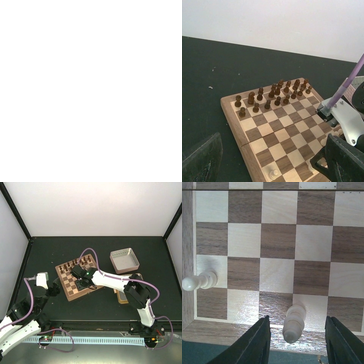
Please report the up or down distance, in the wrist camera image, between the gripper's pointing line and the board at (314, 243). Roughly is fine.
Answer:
up: 40 mm
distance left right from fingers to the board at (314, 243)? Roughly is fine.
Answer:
right: 14 mm
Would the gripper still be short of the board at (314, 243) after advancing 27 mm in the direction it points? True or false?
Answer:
true
